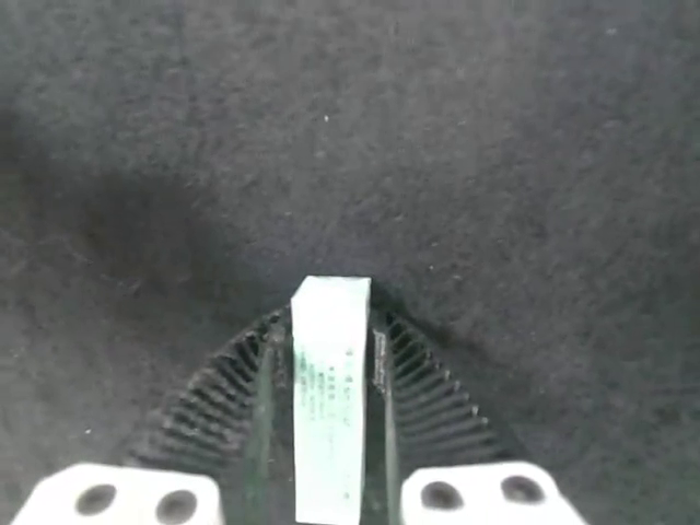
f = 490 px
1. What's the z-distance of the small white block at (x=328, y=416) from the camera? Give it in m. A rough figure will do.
about 0.12 m
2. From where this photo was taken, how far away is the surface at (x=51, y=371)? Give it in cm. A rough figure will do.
about 14 cm
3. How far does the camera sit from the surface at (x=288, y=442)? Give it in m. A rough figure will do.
about 0.13 m
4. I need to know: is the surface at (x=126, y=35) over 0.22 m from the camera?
nope
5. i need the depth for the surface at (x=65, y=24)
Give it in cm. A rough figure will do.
about 11 cm
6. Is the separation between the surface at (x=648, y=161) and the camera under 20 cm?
yep
